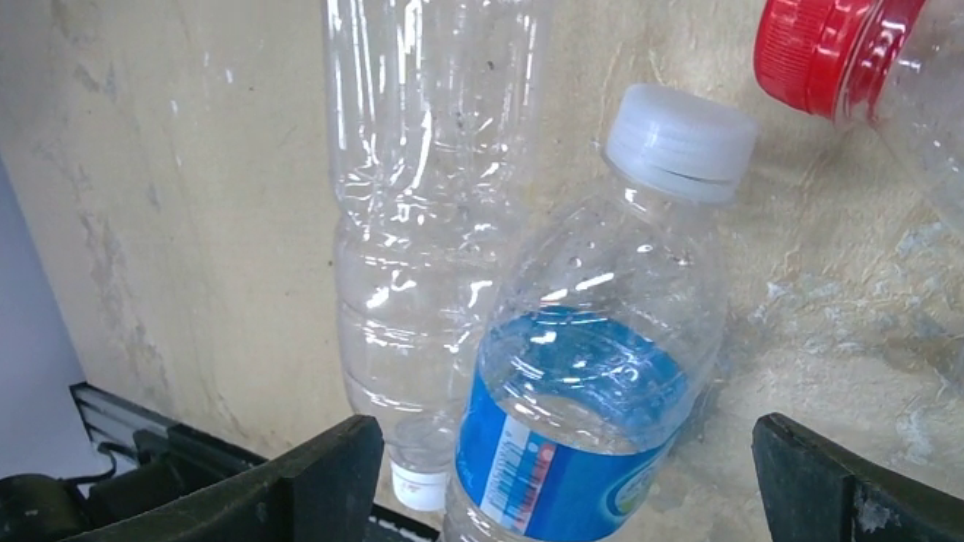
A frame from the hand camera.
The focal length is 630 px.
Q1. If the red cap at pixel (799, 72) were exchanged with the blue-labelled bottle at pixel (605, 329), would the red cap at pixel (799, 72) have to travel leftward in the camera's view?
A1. yes

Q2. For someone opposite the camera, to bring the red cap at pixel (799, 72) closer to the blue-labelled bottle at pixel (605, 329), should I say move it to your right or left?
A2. right

